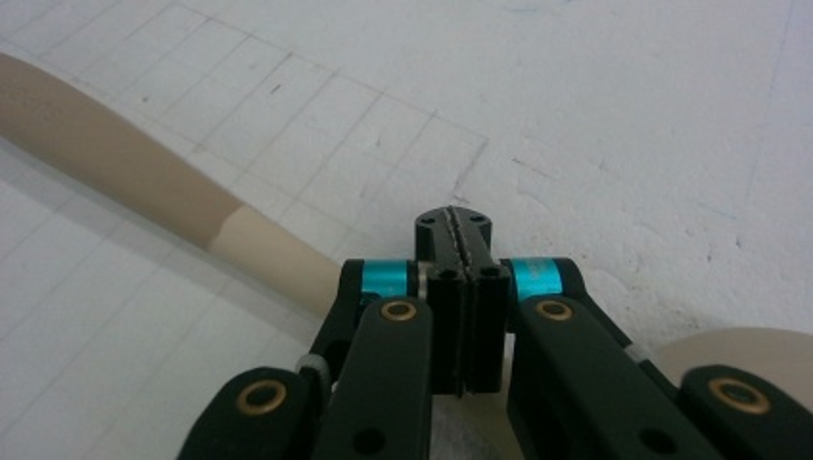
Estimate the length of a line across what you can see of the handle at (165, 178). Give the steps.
Real size: about 2.1 cm
Edges: (144, 215), (179, 156)
Size in pixels = sqrt((179 - 144)^2 + (215 - 156)^2) = 69 px
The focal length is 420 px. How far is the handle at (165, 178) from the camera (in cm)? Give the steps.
Depth = focal length * real size / size in pixels = 420 * 2.1 / 69 = 12.8 cm
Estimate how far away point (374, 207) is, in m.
0.12
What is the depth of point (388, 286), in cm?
7.4
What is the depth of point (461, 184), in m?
0.12
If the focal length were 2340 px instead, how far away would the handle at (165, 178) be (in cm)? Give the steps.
Depth = focal length * real size / size in pixels = 2340 * 2.1 / 69 = 71.2 cm
